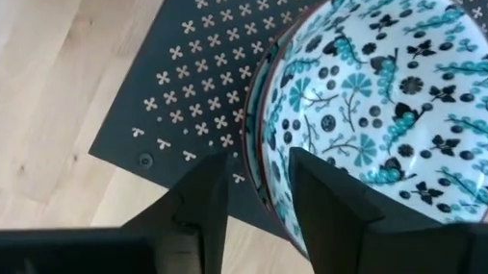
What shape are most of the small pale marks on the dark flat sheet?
Most of them are shaped like small crosses.
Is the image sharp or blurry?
Blurry
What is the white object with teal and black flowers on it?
It is a round dish, such as a bowl or plate.
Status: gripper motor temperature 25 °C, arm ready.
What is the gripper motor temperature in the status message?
The gripper motor temperature is 25 °C.
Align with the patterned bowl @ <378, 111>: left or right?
right
